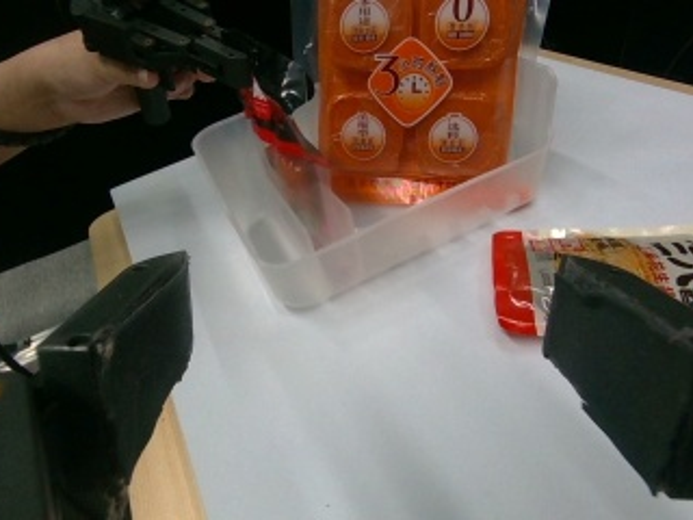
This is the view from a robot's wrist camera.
Query: For the spot at 237,323 and the spot at 89,408, which is farther from the camera?
Result: The spot at 237,323
Query: What's the camera's distance to the large orange multi-pack bag seen at 416,98? [centimeters]
Result: About 34.9 cm
Query: i need the depth for the spot at 570,170
[centimeters]
Result: About 38.5 cm
Query: I want to know how far the spot at 265,133 is from the camera. [centimeters]
Result: About 30.8 cm
Query: Measure how far the spot at 596,495 and the large orange multi-pack bag seen at 416,98 are from each other. [centimeters]
Result: About 26.7 cm
Query: Judging from the image, how far is the spot at 265,133 from the spot at 570,170? [centimeters]
Result: About 24.5 cm
